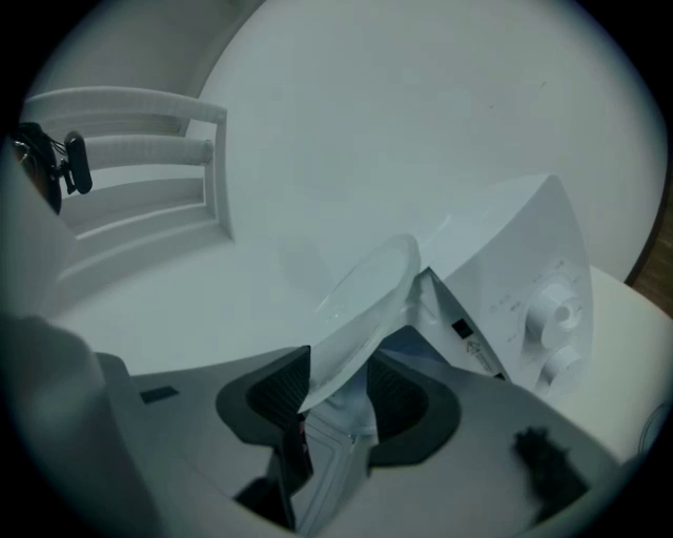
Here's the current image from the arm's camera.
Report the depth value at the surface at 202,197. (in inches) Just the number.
34.8
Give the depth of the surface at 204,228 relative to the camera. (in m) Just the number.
0.765
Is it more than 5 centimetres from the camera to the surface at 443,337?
Yep
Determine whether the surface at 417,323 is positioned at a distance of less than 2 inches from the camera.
Nope
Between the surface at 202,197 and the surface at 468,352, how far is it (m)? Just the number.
1.457
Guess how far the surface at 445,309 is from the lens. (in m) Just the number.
0.113
